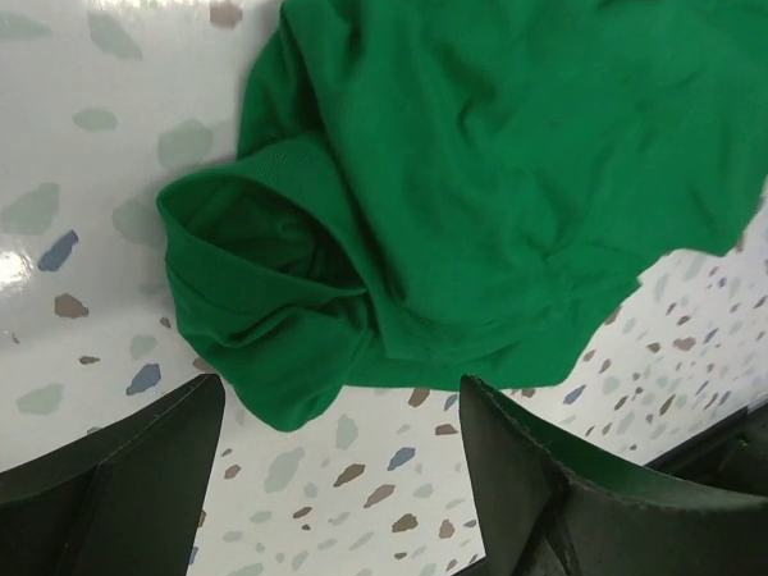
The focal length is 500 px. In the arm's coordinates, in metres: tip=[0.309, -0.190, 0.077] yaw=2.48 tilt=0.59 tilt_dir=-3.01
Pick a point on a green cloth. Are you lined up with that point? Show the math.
Green cloth: at (462, 176)
Going straight down, the gripper lands at: (297, 328)
Offset right in the picture ≈ 0.068 m
Offset up in the picture ≈ 0.049 m
Picture right, in the arm's axes = (cos(yaw), sin(yaw)) = (cos(2.48), sin(2.48)) = (-0.789, 0.614)
Picture up, in the arm's axes = (-sin(yaw), cos(yaw)) = (-0.614, -0.789)
Move = offset right · picture right + offset up · picture up = 0.068 · (-0.789, 0.614) + 0.049 · (-0.614, -0.789) = (-0.084, 0.003) m
New position = tip + move = (0.309, -0.190) + (-0.084, 0.003) = (0.225, -0.187) m
Distance to move = √((-0.084)² + 0.003²) = 0.084 m
Lined up (within 0.02 m)? 0.084 ≥ 0.02, so no
